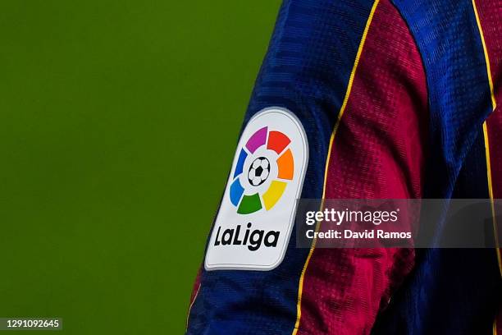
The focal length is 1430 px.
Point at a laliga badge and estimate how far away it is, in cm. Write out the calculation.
Location: (260, 195)
Edges: (237, 268), (286, 111)
Size in the image = √((286 − 237)² + (268 − 111)²) = 164 px
True size ≈ 8.2 cm
Depth = focal length × true size ÷ size in the image = 1430 × 8.2 ÷ 164 = 71.5 cm
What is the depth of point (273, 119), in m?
0.718
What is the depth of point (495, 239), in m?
0.727
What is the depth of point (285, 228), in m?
0.707
